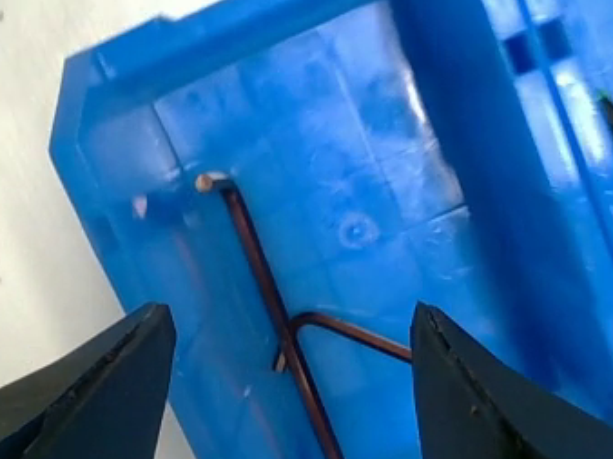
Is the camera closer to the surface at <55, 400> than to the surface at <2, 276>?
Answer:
yes
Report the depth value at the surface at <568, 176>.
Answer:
21.8 cm
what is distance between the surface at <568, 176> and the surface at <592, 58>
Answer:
12.5 cm
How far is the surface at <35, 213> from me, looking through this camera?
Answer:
34.2 cm
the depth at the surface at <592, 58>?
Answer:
31.7 cm
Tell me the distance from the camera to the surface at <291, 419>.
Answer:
34.2 cm
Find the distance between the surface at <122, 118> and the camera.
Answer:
27.9 cm
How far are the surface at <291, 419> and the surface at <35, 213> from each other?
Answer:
15.8 cm
